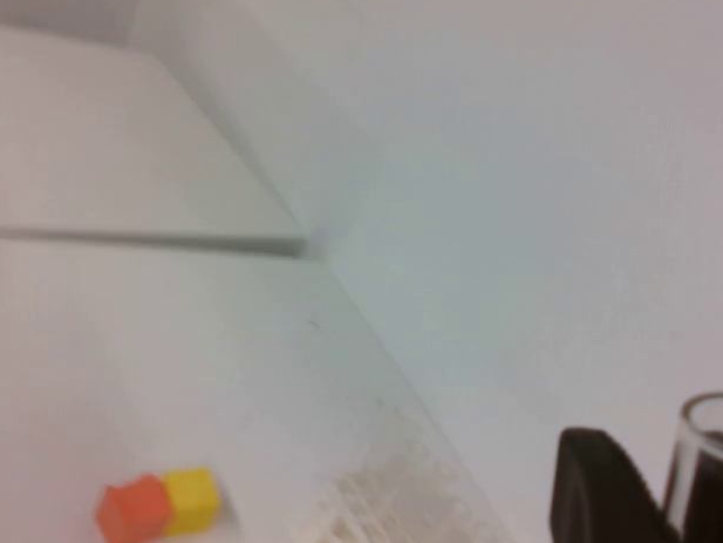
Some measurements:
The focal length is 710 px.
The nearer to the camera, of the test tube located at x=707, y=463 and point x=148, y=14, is the test tube located at x=707, y=463.
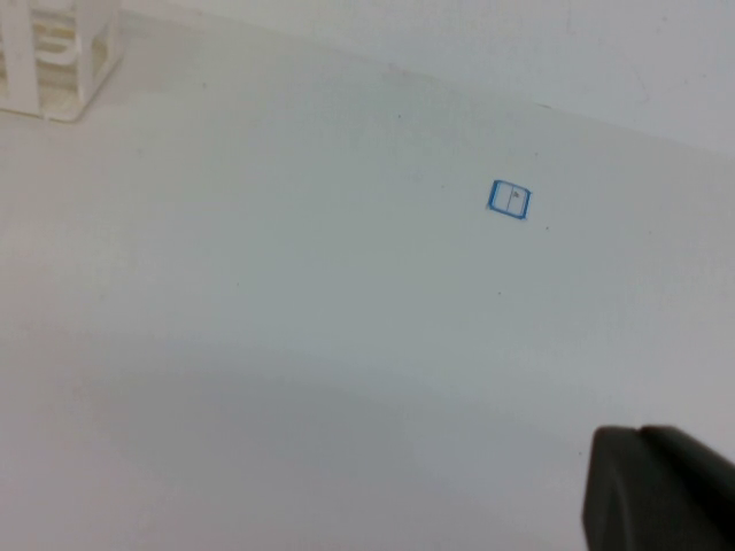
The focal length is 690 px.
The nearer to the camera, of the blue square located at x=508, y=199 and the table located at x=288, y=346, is the table.
